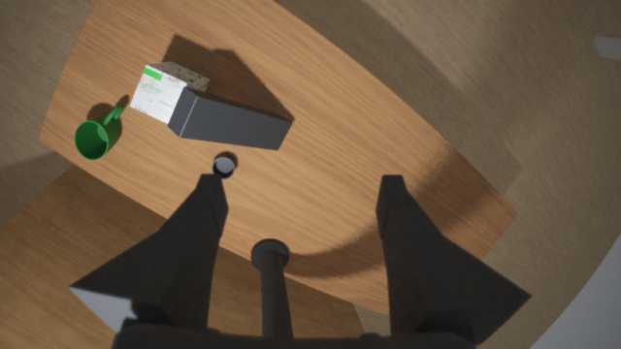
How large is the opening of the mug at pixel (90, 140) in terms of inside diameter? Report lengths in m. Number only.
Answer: 0.071
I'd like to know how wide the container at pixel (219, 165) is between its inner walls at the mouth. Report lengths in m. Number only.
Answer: 0.041
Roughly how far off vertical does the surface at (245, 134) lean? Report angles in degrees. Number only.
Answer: 45
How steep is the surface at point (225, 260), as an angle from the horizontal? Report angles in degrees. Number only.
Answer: 90
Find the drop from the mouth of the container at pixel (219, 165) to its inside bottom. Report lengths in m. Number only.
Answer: 0.029
